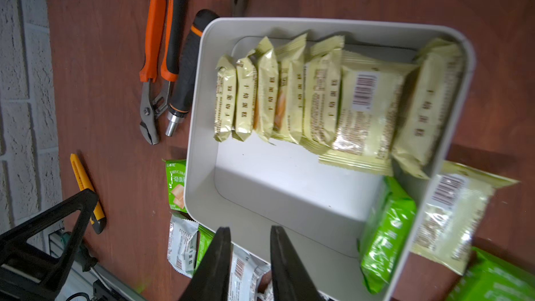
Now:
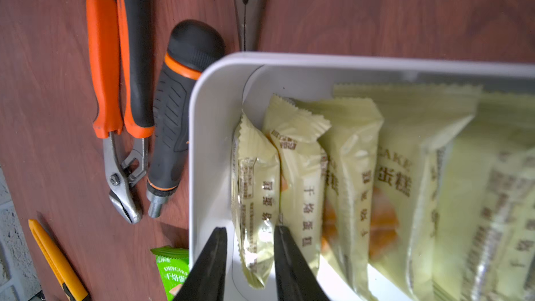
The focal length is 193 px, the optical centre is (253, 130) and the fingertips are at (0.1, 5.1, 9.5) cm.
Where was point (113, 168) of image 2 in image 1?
[146, 103]
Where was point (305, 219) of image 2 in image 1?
[243, 101]
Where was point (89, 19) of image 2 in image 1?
[150, 8]
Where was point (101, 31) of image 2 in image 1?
[155, 16]
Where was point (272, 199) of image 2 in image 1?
[231, 96]
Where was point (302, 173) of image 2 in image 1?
[243, 78]
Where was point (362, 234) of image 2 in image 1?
[269, 108]
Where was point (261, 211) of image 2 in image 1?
[225, 102]
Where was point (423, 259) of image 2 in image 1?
[296, 118]
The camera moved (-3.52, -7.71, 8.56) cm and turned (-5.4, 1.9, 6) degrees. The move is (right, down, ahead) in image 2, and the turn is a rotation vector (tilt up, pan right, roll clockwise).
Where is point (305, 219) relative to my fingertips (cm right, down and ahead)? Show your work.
In image 1: (243, 101)
Lens distortion: small
With the camera's turn undone = (243, 101) rotated by (5.4, -1.9, -6) degrees = (232, 84)
Parallax in y = 84 − 219 = -135 px
Pixels from centre = 84 − 130 = -46 px
Depth = (focal length × move down − pixels from centre × move ahead) ÷ parallax = (193 × (-7.71) − (-46) × 8.56) ÷ (-135) = (-1488.03 − (-393.76)) ÷ (-135) = -1094.27 ÷ (-135) = 8.1 cm
Right of the camera ≈ 2.2 cm
Down from the camera ≈ 3.5 cm
From the fingertips = (right, down, depth) − fingertips = (2.2, 3.5, 8.1) − (0.1, 5.1, 9.5) = (2.1, -1.6, -1.4) cm
Is that point where the fingertips would close? no
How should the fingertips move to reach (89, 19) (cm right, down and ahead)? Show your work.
In image 1: (150, 8)
Lens distortion: small
With the camera's turn undone = (150, 8) rotated by (5.4, -1.9, -6) degrees = (120, -9)
Parallax in x = 120 − 89 = 31 px
Pixels from centre = 120 − 253 = -133 px
Depth = (focal length × move right − pixels from centre × move ahead) ÷ parallax = (193 × (-3.52) − (-133) × 8.56) ÷ 31 = (-679.36 − (-1138.48)) ÷ 31 = 459.12 ÷ 31 = 14.8 cm
Right of the camera ≈ -12.6 cm
Down from the camera ≈ -8.0 cm
From the fingertips = (right, down, depth) − fingertips = (-12.6, -8.0, 14.8) − (0.1, 5.1, 9.5) = (-12.7, -13.1, 5.3) cm
Is that point where the fingertips would close? no
